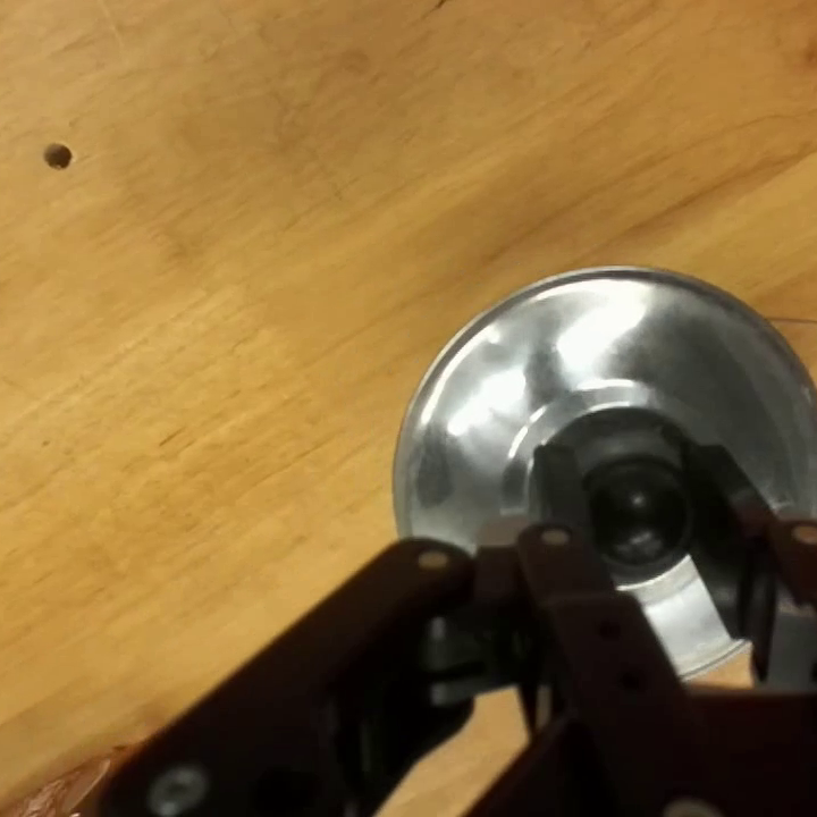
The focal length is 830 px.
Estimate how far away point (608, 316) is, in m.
0.177
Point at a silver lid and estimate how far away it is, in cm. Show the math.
Position in the image: (609, 338)
Edge pixels: (405, 420), (812, 383)
Apparent span = sqrt((812 - 405)^2 + (420 - 383)^2) = 409 px
Physical span ≈ 9.0 cm
Depth = focal length * physical span / apparent span = 830 * 9.0 / 409 = 18.3 cm
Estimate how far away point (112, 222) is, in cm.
31.1
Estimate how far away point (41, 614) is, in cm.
34.0
